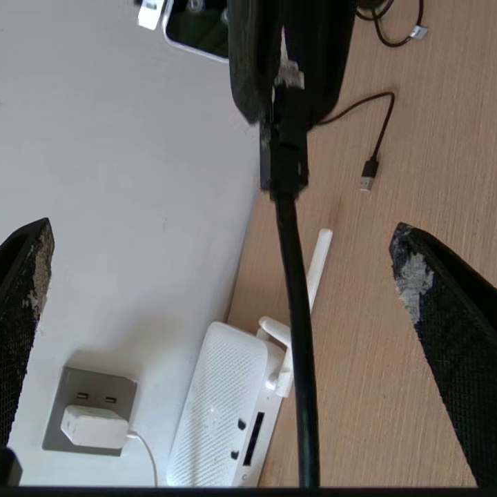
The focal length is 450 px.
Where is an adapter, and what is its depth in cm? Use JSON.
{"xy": [93, 426], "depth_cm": 46.1}
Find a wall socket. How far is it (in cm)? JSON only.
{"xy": [87, 393], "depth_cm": 49.5}
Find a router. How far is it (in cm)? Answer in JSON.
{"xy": [225, 408], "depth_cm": 48.3}
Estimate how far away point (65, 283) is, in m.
0.498
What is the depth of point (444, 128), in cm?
38.9
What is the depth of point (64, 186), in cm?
50.2
